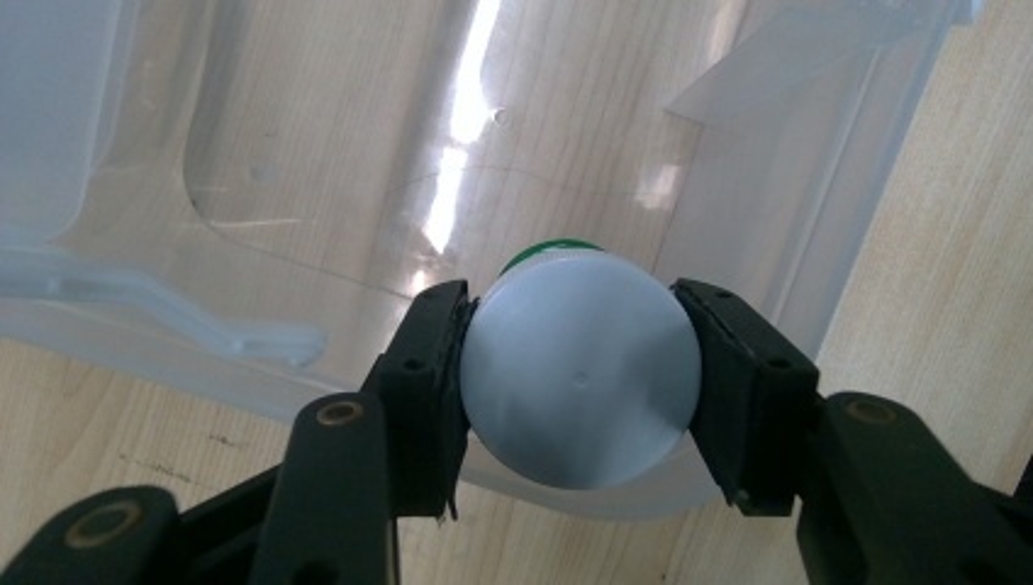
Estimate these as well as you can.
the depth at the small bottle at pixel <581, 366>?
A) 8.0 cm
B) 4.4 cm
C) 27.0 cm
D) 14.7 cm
A
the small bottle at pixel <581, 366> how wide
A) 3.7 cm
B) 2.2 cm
A
